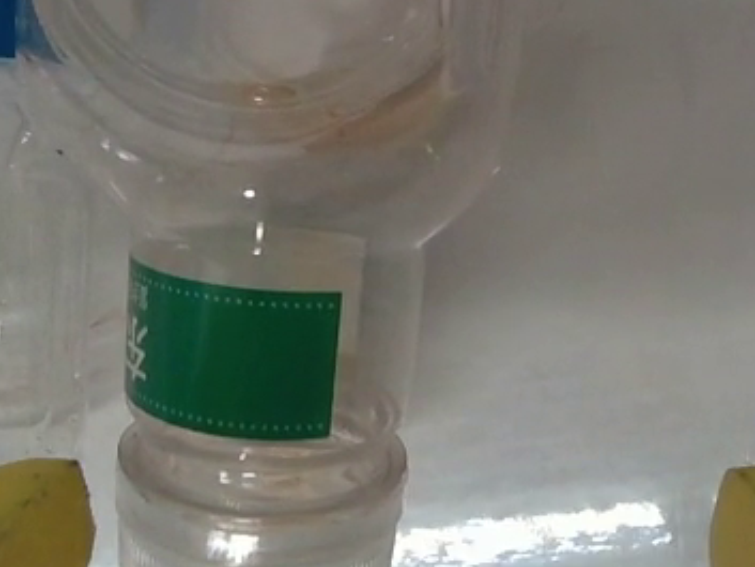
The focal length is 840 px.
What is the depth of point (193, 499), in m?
0.108
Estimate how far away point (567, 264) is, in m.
0.142
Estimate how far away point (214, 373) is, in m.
0.100
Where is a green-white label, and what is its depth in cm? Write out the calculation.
Location: (229, 362)
Edges: (217, 435), (240, 289)
Apparent size = √((240 − 217)² + (435 − 289)²) = 148 px
True size ≈ 1.8 cm
Distance = focal length × true size ÷ apparent size = 840 × 1.8 ÷ 148 = 10.2 cm
